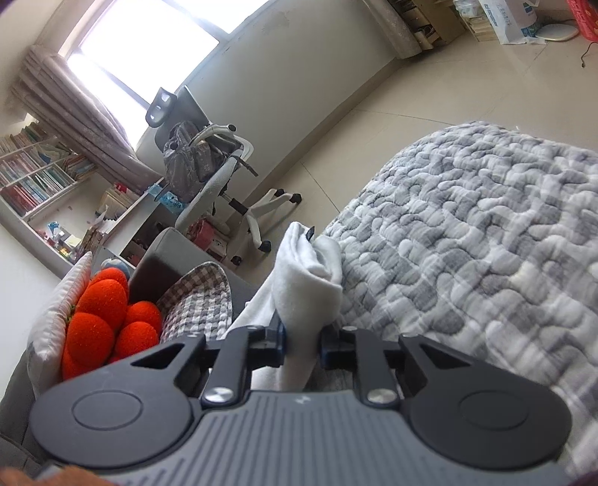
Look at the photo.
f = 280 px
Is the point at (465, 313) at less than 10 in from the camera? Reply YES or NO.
YES

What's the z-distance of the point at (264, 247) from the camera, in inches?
About 57.6 in from the camera.

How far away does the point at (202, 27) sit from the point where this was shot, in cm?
Looks like 150.2 cm.

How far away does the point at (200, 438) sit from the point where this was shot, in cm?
I'd say 4.3 cm.

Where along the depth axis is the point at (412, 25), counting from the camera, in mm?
1458 mm.

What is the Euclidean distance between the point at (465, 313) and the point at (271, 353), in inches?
Around 4.3 in.

